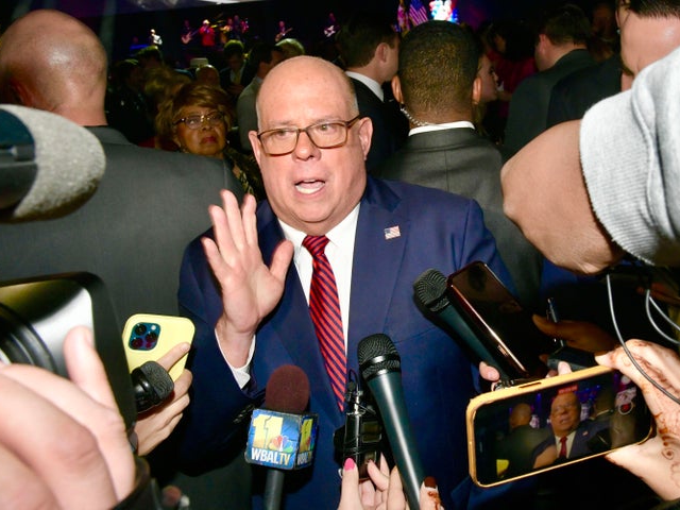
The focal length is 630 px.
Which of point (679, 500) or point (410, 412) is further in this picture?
point (410, 412)

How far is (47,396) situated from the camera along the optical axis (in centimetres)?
62

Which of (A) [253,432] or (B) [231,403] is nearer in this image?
(A) [253,432]

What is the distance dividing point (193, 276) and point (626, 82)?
193cm

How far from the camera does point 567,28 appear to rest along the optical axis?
4473 mm

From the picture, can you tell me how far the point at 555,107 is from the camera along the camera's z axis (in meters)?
3.87

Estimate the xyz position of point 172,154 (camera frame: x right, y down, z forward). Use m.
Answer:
(-0.63, -0.38, 2.41)

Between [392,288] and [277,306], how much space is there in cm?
38

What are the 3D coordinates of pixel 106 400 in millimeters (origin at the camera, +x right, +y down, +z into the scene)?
(-256, 159, 697)

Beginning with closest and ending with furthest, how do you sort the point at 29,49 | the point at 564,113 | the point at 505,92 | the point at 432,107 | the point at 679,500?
the point at 679,500 → the point at 29,49 → the point at 432,107 → the point at 564,113 → the point at 505,92

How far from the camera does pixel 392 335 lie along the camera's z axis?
2025mm

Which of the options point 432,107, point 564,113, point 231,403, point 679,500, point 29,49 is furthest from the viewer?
point 564,113

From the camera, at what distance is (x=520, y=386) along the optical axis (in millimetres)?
1258

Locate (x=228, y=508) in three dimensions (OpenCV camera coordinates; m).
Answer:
(-0.41, 0.93, 2.34)

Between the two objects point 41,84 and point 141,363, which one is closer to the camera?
point 141,363

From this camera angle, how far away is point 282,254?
2.01 meters

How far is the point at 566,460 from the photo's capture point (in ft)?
4.36

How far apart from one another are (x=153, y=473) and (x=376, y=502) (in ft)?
3.41

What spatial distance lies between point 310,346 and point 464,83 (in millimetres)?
1573

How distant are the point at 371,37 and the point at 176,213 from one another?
282cm

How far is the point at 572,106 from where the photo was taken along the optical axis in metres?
3.72

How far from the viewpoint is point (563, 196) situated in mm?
969

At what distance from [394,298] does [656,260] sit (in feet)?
4.00
